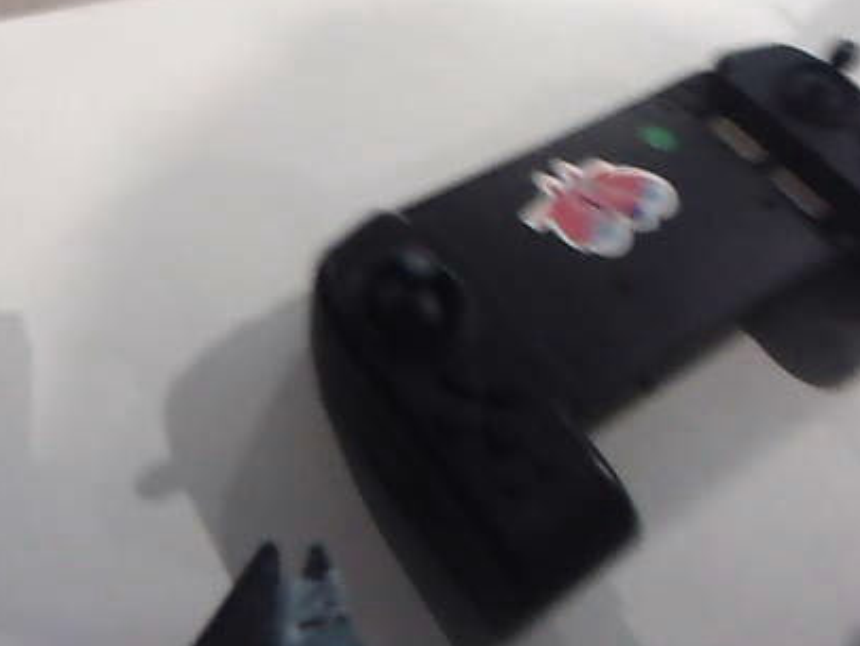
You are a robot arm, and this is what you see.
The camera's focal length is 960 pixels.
To reach the green light, the hand has to go right.
The side-to-side move that centers the gripper on the red cartoon sticker is 74 mm right.
Projected onto the approach axis, the distance from the fingertips to the green light comes to 224 mm.
